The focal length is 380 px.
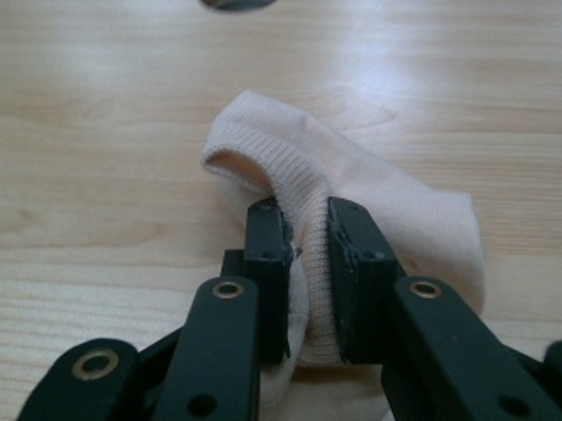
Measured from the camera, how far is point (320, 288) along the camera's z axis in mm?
88

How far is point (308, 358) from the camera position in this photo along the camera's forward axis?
85 mm

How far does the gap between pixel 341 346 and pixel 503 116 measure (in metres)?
0.128

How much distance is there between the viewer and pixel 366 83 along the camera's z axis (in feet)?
0.570

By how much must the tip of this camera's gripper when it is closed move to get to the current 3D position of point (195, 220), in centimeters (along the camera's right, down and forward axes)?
(-3.6, -0.3, 2.1)

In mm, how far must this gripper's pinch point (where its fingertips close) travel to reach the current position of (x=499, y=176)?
80

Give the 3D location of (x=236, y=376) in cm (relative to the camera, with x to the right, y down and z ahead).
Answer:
(-0.6, 2.3, 5.2)

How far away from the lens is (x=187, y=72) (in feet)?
0.607

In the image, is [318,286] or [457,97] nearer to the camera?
[318,286]

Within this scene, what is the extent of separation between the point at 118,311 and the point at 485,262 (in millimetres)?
114

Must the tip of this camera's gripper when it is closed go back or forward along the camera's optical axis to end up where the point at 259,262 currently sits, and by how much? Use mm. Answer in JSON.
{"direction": "back", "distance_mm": 38}

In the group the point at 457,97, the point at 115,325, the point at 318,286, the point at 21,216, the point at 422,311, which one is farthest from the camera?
the point at 457,97

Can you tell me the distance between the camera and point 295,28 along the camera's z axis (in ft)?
0.669

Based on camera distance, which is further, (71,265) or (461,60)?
(461,60)

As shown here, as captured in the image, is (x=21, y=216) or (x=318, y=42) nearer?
(x=21, y=216)

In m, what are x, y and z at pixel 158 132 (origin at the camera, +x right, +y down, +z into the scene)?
(-0.052, -0.033, 0.161)

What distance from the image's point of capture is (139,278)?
0.121 m

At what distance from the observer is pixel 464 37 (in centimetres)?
19.2

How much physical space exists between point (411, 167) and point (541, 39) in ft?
0.371

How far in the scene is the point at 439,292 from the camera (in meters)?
0.070

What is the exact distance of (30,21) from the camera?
0.223 metres

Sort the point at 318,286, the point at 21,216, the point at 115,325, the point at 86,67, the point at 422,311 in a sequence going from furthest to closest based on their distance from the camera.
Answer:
1. the point at 86,67
2. the point at 21,216
3. the point at 115,325
4. the point at 318,286
5. the point at 422,311

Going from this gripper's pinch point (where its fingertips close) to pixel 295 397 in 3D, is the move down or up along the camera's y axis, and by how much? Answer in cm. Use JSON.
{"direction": "down", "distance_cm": 3.7}

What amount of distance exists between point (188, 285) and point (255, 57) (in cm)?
12.3

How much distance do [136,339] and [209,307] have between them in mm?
58

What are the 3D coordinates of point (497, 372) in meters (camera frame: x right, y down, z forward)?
(0.029, 0.022, 0.052)

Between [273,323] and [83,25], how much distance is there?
0.728 ft
